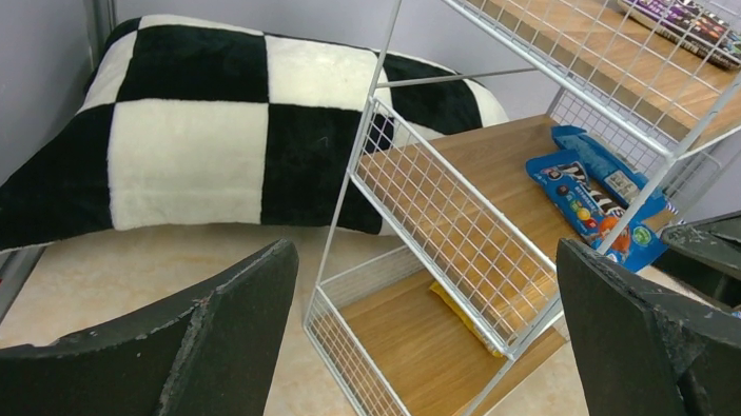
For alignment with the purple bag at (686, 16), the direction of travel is right.
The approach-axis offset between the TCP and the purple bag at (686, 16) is 24.4 centimeters.
